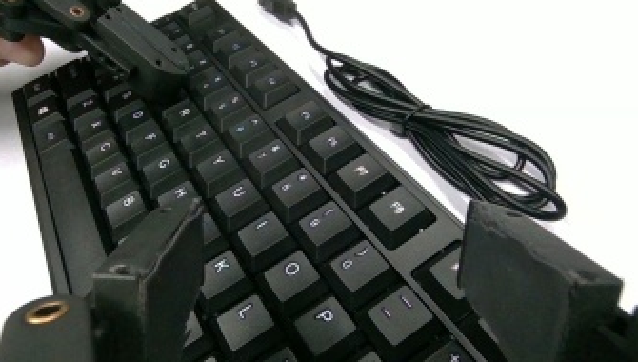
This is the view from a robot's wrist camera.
Tell me how far into the scene the spot at pixel (503, 311) sits, measured from the camera.
(1) 16.5cm
(2) 8.1cm
(2) 8.1cm
How far does the spot at pixel (221, 319) lie from the point of view of this shot?
(1) 6.8cm
(2) 12.1cm
(2) 12.1cm
What's the distance to the spot at pixel (2, 170) from the camera position?
(1) 9.3cm
(2) 20.1cm
(2) 20.1cm
Could you tell me how far apart the spot at pixel (282, 290) and the spot at pixel (503, 311) really are?
(1) 6.4cm
(2) 3.0cm
(3) 13.7cm
(1) 6.4cm
Distance of the spot at pixel (23, 244) from the lens?
(1) 5.0cm
(2) 31.4cm
(3) 17.0cm
(4) 9.2cm
(3) 17.0cm
what is distance of the spot at pixel (239, 185) to the camera
(1) 15.2cm
(2) 7.1cm
(3) 32.7cm
(4) 70.2cm
(1) 15.2cm
Please compare the spot at pixel (282, 290) and the spot at pixel (564, 117) and say which is nearer to the camera.
(1) the spot at pixel (564, 117)
(2) the spot at pixel (282, 290)
(2) the spot at pixel (282, 290)
